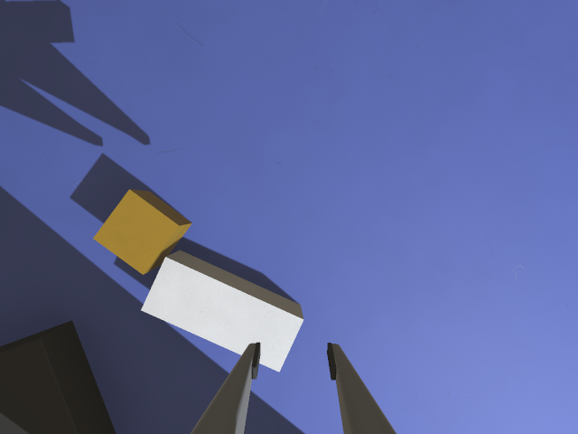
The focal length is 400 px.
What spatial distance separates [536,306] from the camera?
0.267 metres

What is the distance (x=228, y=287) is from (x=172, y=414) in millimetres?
105

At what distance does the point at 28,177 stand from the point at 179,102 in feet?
0.352

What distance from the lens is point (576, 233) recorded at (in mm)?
266

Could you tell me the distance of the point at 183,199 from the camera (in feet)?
0.848

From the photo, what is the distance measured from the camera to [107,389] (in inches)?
10.26

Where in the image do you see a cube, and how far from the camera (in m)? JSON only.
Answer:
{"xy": [142, 231], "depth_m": 0.224}

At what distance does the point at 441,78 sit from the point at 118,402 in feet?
0.977

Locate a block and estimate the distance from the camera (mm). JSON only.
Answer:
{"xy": [224, 308], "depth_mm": 227}

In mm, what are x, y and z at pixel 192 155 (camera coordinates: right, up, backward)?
(-62, 39, -258)

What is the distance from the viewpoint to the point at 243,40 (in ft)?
0.841

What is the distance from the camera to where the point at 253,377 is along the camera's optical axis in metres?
0.123

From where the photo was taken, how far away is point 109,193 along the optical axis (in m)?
0.257

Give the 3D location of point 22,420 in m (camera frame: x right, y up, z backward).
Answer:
(-0.149, -0.114, -0.224)

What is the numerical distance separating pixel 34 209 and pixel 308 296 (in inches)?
7.25

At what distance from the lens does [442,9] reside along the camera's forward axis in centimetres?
25.9
